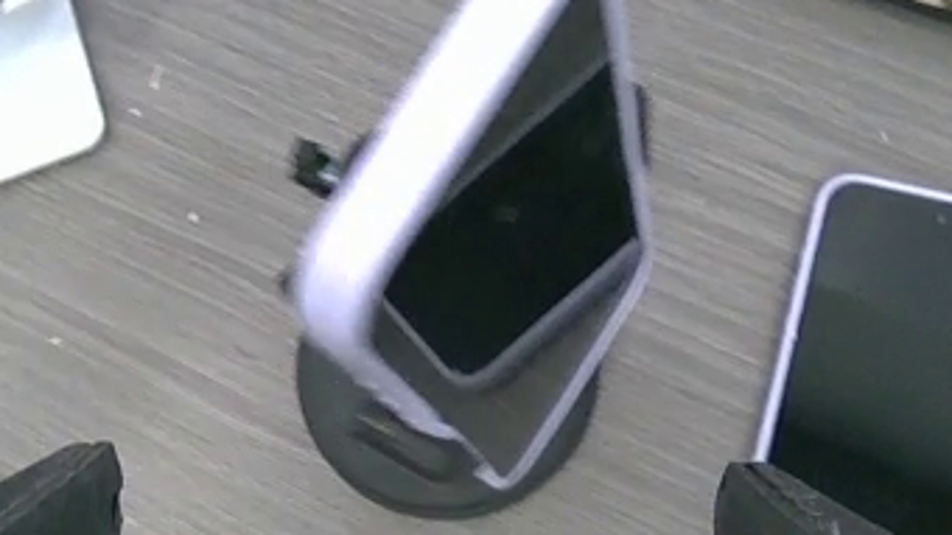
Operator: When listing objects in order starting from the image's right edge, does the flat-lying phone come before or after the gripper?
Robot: before
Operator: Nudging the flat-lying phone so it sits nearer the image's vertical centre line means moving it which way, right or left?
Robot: left
